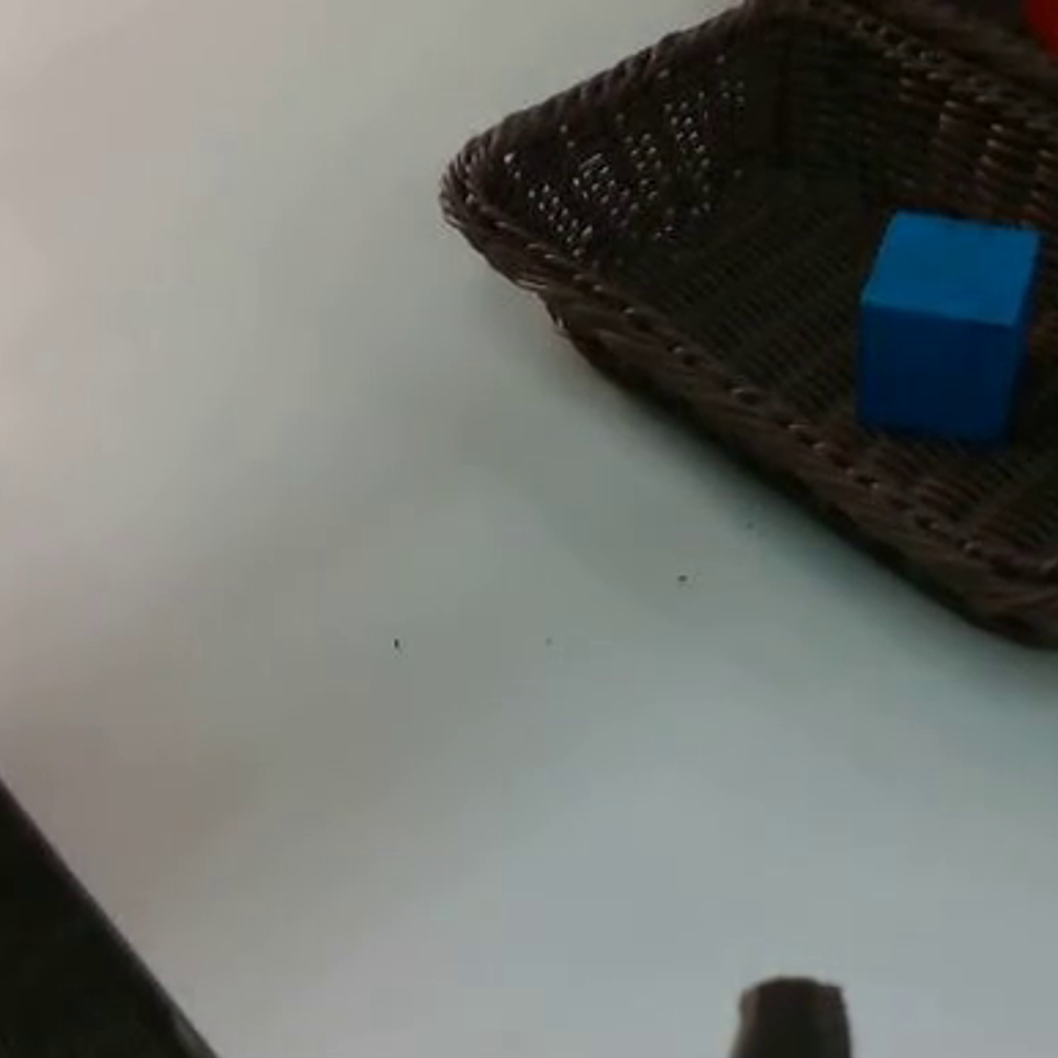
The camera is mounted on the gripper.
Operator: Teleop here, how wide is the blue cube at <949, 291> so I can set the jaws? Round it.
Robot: 5 centimetres
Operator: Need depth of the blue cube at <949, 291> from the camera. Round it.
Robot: 52 centimetres
